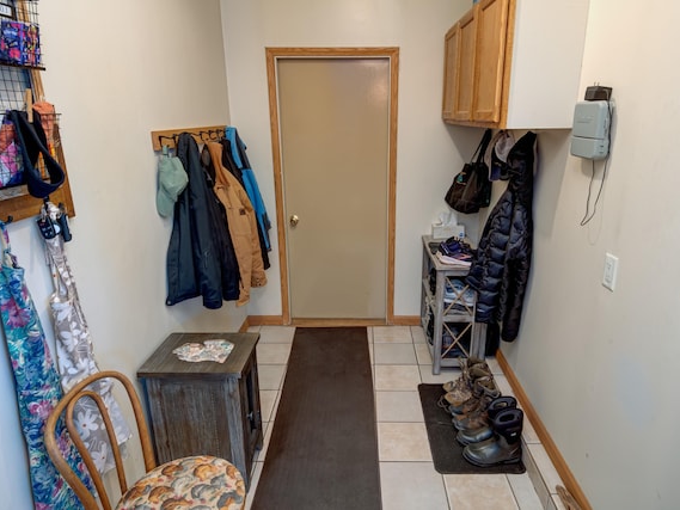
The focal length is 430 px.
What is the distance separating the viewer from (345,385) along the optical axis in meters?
2.79

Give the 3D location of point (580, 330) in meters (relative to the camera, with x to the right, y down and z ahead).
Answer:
(1.04, 0.32, 1.81)

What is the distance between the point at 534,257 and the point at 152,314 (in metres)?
1.96

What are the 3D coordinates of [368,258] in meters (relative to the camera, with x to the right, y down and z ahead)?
(0.24, 0.03, 3.46)

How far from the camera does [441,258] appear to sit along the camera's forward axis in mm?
2719

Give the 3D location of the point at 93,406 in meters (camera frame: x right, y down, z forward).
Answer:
(-0.80, 0.50, 1.43)

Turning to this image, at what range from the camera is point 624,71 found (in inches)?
58.7

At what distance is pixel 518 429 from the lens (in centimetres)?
207

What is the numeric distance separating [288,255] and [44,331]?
7.25 feet

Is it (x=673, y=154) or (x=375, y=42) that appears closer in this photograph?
(x=673, y=154)

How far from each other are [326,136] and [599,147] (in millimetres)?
2038

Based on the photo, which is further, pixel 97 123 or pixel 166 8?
pixel 166 8

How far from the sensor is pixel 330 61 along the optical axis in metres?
3.09

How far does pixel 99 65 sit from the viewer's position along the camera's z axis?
1.61 m

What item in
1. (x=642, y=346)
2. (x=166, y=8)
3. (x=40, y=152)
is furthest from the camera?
(x=166, y=8)

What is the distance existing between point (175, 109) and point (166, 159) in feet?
1.14

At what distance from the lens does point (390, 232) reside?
3.36 meters

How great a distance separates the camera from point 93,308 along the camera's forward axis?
1.57 metres

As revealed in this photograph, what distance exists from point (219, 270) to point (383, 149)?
161 centimetres

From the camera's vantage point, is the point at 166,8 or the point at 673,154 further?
the point at 166,8

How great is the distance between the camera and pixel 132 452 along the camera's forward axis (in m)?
1.80

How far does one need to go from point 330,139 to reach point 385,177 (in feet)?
1.66

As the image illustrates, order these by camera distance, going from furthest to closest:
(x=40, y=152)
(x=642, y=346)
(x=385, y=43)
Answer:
1. (x=385, y=43)
2. (x=642, y=346)
3. (x=40, y=152)
